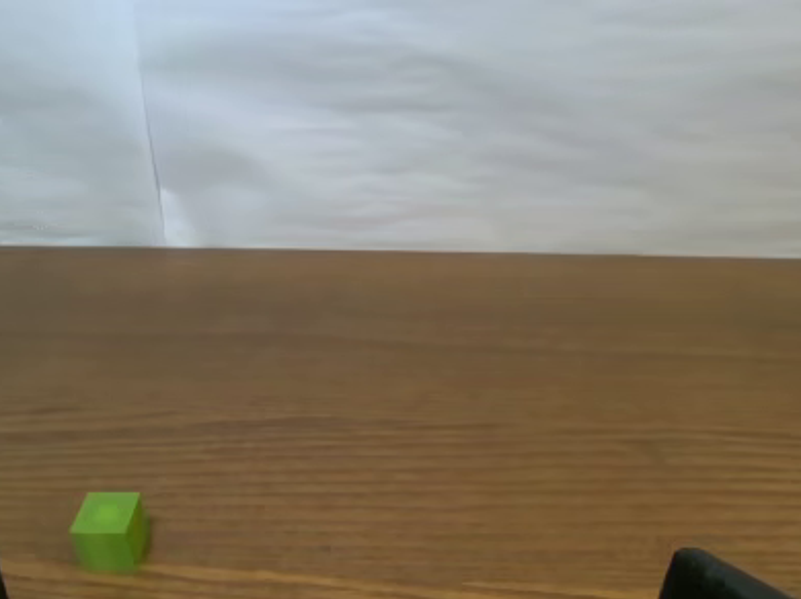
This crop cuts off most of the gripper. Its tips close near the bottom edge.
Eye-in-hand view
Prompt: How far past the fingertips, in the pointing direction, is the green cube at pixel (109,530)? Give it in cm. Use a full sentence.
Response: Depth-wise, along the approach, the green cube at pixel (109,530) lies in front of the fingers by 16.1 cm.

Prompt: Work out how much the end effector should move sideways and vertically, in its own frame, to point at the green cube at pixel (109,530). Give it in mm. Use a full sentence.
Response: To center the green cube at pixel (109,530) on the tool axis, the gripper moves 102 mm to the left and 133 mm down.

